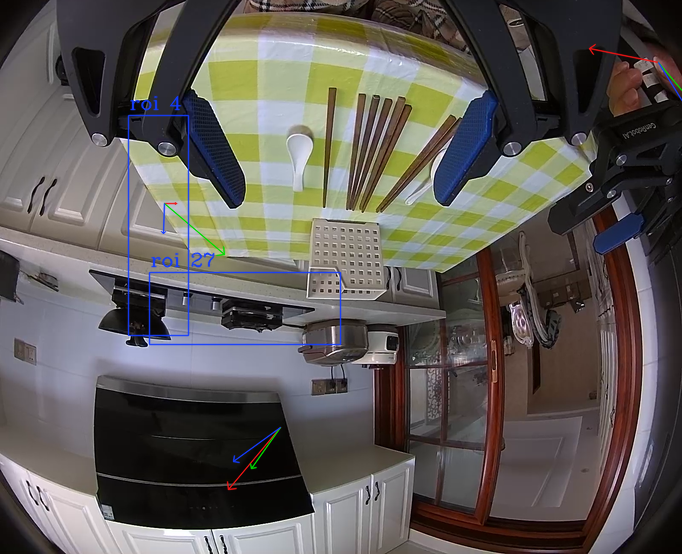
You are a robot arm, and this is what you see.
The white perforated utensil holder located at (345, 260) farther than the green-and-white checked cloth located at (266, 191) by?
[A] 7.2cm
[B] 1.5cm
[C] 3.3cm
A
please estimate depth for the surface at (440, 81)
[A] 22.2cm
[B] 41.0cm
A
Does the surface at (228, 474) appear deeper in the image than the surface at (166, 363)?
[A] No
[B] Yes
A
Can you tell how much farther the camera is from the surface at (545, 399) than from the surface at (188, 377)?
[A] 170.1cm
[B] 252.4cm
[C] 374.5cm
B
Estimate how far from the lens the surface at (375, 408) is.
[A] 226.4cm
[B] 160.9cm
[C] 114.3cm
B
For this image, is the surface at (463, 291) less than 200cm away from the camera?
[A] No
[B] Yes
B
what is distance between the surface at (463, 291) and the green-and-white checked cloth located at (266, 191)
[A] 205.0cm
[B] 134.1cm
B
